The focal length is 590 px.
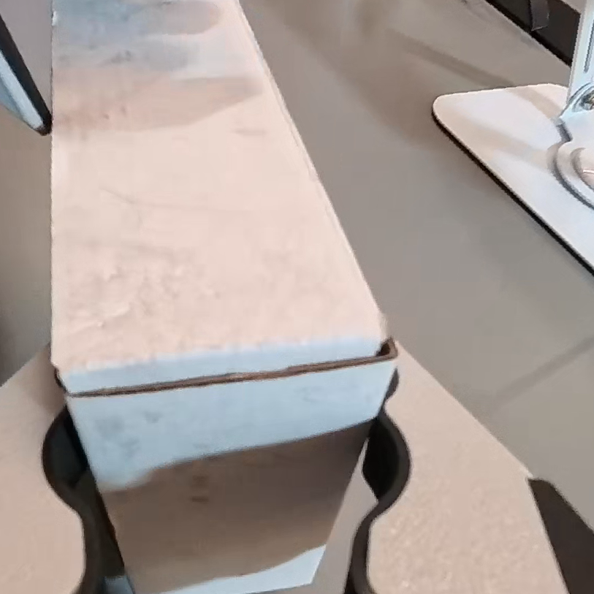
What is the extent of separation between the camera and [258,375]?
90 millimetres

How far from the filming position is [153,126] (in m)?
0.12

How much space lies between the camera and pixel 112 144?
0.12 m

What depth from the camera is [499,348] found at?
11.55 inches

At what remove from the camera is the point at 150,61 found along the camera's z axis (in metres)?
0.14

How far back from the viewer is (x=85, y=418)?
0.281 feet

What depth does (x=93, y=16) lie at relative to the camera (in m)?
0.15

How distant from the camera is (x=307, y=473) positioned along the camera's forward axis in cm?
11.3

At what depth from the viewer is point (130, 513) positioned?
0.357 ft
